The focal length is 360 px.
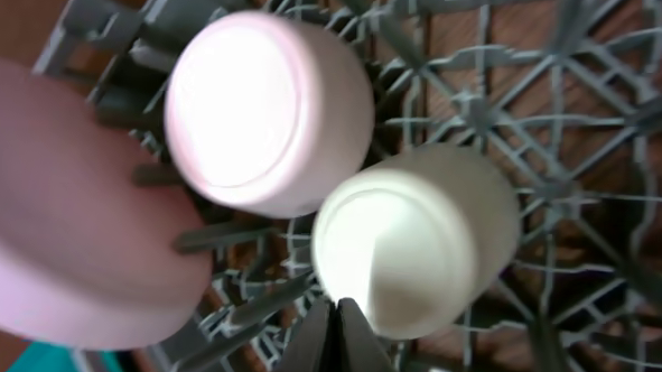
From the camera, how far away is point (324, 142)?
0.558 ft

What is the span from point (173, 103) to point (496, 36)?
0.615 ft

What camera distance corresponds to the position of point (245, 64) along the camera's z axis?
0.17 m

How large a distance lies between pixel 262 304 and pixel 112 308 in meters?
0.08

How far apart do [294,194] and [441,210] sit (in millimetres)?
88

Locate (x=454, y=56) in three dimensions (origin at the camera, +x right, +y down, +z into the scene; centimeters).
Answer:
(7.2, -7.5, 20.9)

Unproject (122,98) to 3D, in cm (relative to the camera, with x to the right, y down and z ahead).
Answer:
(-17.1, -7.2, 29.7)

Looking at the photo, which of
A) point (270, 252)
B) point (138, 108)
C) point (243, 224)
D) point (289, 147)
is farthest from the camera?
point (138, 108)

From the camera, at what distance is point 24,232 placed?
0.445 feet

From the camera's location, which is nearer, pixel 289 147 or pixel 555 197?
pixel 289 147

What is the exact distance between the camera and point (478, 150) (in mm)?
207

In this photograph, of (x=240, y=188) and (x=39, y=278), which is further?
(x=240, y=188)

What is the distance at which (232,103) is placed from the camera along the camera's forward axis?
0.18m

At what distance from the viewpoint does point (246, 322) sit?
19.4cm

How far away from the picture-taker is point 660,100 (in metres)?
0.14

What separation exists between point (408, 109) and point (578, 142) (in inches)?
3.67

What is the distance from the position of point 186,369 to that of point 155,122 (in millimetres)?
168

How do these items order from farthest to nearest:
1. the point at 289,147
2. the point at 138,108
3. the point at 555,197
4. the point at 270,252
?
the point at 138,108 → the point at 270,252 → the point at 555,197 → the point at 289,147

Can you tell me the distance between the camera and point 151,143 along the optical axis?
12.64 inches

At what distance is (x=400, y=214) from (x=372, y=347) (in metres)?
0.06

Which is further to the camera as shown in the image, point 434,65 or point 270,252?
point 270,252

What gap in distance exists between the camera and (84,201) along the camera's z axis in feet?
0.56

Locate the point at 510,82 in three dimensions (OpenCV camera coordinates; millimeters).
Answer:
(103, -59, 206)
